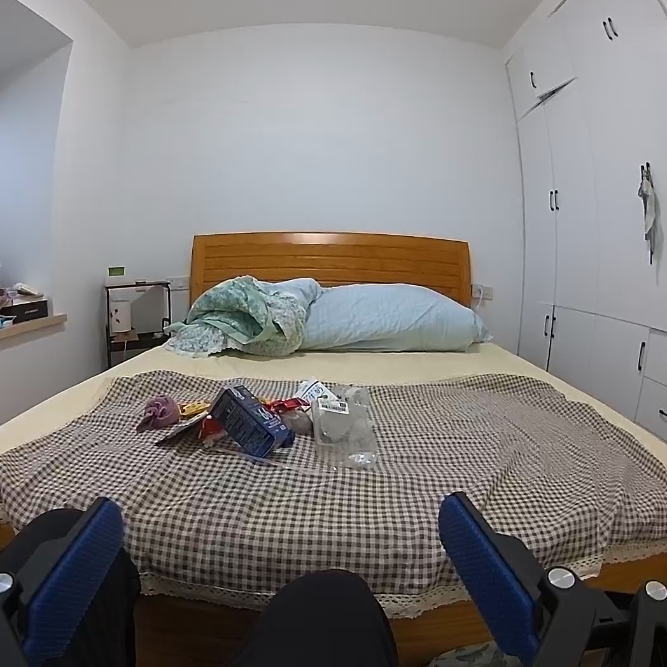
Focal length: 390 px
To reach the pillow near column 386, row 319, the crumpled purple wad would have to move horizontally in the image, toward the right.
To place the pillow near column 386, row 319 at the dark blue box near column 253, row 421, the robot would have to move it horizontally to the left in the image.
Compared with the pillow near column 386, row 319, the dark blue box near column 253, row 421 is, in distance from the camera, closer.
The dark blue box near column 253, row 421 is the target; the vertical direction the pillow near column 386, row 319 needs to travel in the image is down.
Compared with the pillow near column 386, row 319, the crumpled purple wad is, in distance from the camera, closer.
